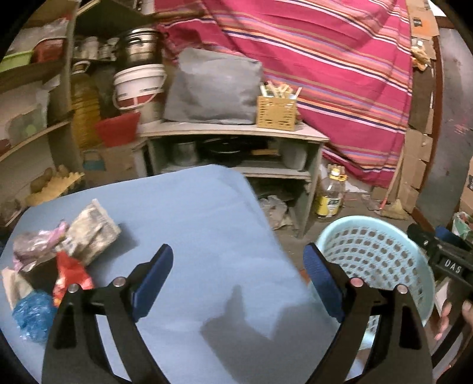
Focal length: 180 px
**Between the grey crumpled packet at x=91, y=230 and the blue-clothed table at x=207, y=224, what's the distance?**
The grey crumpled packet at x=91, y=230 and the blue-clothed table at x=207, y=224 are 8 inches apart.

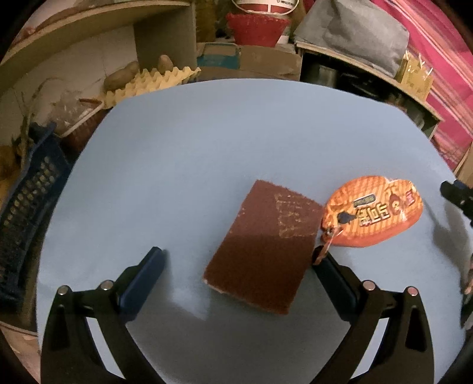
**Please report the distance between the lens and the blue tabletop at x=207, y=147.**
In this image, the depth of the blue tabletop at x=207, y=147 is roughly 7 inches.

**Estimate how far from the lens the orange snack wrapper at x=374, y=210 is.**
Relative to the camera, the orange snack wrapper at x=374, y=210 sits at a depth of 5 inches.

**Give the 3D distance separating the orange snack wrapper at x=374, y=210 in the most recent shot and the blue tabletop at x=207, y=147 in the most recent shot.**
Between the orange snack wrapper at x=374, y=210 in the most recent shot and the blue tabletop at x=207, y=147 in the most recent shot, the distance is 7 inches.

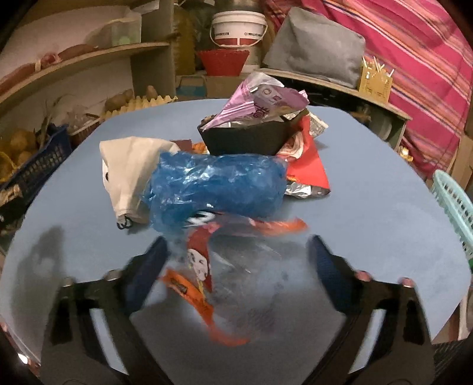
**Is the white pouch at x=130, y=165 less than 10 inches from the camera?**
yep

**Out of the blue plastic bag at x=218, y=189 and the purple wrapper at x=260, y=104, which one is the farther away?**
Of the blue plastic bag at x=218, y=189 and the purple wrapper at x=260, y=104, the more remote from the camera is the purple wrapper.

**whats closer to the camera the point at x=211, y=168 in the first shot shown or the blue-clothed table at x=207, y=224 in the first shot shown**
Of the point at x=211, y=168 in the first shot shown and the blue-clothed table at x=207, y=224 in the first shot shown, the one in front from the camera's view is the blue-clothed table at x=207, y=224 in the first shot shown.

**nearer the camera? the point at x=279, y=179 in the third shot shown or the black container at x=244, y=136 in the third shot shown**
Comparing the point at x=279, y=179 in the third shot shown with the black container at x=244, y=136 in the third shot shown, the nearer to the camera is the point at x=279, y=179 in the third shot shown.

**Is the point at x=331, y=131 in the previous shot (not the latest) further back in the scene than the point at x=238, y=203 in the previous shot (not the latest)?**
yep

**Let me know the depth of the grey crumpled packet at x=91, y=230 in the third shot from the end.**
The range from the camera to the grey crumpled packet at x=91, y=230 in the third shot from the end is 9 inches.

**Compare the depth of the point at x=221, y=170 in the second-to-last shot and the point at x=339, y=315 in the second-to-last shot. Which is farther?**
From the camera's viewpoint, the farther of the point at x=221, y=170 in the second-to-last shot and the point at x=339, y=315 in the second-to-last shot is the point at x=221, y=170 in the second-to-last shot.

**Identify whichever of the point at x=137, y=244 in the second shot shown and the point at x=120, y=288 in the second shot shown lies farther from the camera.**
For the point at x=137, y=244 in the second shot shown versus the point at x=120, y=288 in the second shot shown, the deeper object is the point at x=137, y=244 in the second shot shown.

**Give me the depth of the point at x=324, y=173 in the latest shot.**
The depth of the point at x=324, y=173 in the latest shot is 7 inches.

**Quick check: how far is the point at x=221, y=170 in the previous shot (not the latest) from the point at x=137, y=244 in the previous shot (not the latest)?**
Going straight from the point at x=221, y=170 in the previous shot (not the latest) to the point at x=137, y=244 in the previous shot (not the latest) covers 4 inches.

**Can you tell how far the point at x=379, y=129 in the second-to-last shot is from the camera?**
From the lens, the point at x=379, y=129 in the second-to-last shot is about 9 inches away.

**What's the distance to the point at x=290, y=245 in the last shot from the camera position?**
Measured from the camera, the point at x=290, y=245 in the last shot is 6 inches away.

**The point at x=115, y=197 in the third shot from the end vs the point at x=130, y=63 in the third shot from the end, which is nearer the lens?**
The point at x=115, y=197 in the third shot from the end and the point at x=130, y=63 in the third shot from the end differ in depth, and the closer of them is the point at x=115, y=197 in the third shot from the end.

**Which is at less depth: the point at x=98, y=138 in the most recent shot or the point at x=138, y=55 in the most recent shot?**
Looking at the point at x=98, y=138 in the most recent shot and the point at x=138, y=55 in the most recent shot, what sits nearer the lens is the point at x=98, y=138 in the most recent shot.

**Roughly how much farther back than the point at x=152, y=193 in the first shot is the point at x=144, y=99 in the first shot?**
Along the viewing axis, the point at x=144, y=99 in the first shot lies beyond the point at x=152, y=193 in the first shot by 15 inches.

